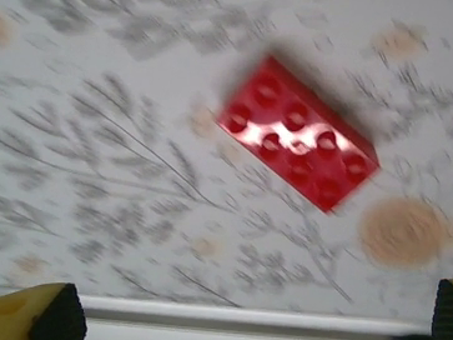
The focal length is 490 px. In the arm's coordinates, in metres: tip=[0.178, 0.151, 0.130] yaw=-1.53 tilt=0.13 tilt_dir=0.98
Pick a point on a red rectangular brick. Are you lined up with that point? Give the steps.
Red rectangular brick: at (296, 149)
Going straight down, the gripper lands at: (283, 113)
Gap right in the picture: about 0.004 m
Gap up in the picture: about -0.015 m
Picture right, in the arm's axes = (cos(yaw), sin(yaw)) = (cos(-1.53), sin(-1.53)) = (0.041, -0.999)
Picture up, in the arm's axes = (-sin(yaw), cos(yaw)) = (0.999, 0.041)
Move = gap right * picture right + gap up * picture up = 0.004 * (0.041, -0.999) + (-0.015) * (0.999, 0.041) = (-0.015, -0.005) m
Target = tip + move = (0.178, 0.151) + (-0.015, -0.005) = (0.163, 0.146) m
Length of the move = sqrt((-0.015)^2 + (-0.005)^2) = 0.016 m
Lined up (within 0.02 m)? 0.016 < 0.02, so yes
